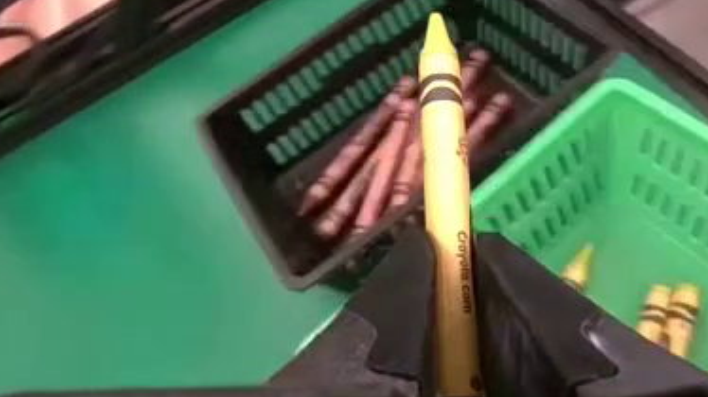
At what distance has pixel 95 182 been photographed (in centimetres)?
37.4

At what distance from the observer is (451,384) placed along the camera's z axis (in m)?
0.089

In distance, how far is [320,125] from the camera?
0.306m

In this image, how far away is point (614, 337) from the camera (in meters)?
0.066

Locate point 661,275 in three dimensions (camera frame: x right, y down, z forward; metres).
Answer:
(0.119, 0.030, 0.231)

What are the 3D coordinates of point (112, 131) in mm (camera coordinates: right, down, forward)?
(-150, -43, 392)

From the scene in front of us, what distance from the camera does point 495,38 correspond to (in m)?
0.296

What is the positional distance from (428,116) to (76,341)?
25.8 cm

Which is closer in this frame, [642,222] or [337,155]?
[642,222]

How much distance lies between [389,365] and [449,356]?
0.100 feet

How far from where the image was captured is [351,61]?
295 mm

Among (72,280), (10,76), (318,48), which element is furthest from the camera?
(10,76)

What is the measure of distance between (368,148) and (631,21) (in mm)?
148

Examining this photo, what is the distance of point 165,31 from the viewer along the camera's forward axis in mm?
401

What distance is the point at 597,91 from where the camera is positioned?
216 mm

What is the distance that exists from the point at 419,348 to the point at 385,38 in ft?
0.816

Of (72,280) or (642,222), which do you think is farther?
(72,280)

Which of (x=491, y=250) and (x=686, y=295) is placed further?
(x=686, y=295)

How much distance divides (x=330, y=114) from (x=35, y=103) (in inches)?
8.43

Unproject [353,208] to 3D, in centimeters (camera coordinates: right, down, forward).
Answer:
(0.0, 0.4, 28.7)

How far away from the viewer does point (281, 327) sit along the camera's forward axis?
28.0 cm

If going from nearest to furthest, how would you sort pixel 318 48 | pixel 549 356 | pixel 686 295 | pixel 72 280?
pixel 549 356 < pixel 686 295 < pixel 318 48 < pixel 72 280

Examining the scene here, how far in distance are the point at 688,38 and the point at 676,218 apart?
1.160 m
